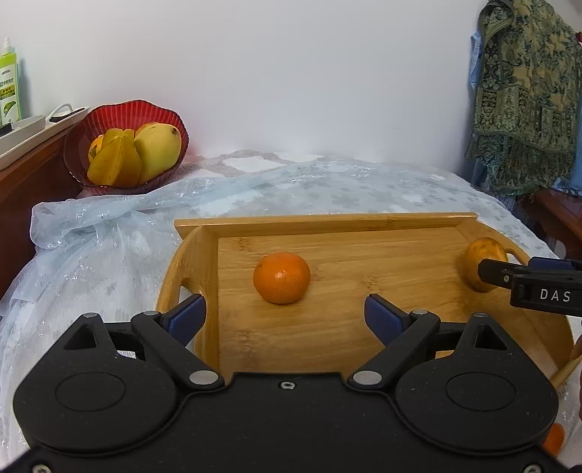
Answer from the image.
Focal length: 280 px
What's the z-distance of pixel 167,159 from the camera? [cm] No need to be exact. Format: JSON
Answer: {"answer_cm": 37}
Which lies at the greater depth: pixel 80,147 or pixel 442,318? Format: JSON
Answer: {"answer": "pixel 80,147"}
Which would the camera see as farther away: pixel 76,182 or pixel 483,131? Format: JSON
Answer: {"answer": "pixel 483,131"}
